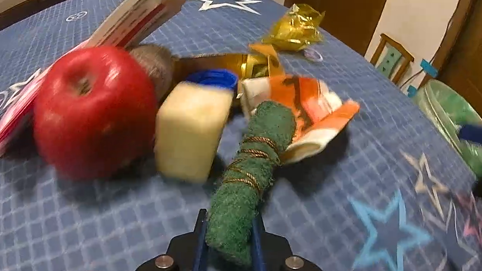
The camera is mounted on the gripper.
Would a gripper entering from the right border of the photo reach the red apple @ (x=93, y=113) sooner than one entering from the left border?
No.

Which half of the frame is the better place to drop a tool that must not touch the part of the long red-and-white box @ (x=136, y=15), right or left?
Right.

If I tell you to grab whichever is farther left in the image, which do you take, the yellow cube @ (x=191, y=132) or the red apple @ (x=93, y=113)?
The red apple.

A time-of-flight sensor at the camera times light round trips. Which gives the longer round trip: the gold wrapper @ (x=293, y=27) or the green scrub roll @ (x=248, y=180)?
The gold wrapper.

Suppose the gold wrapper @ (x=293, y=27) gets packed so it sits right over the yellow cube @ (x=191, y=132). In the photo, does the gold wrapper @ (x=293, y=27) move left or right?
Left.

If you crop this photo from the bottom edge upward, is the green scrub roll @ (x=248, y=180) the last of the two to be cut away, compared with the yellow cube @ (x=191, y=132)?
No.

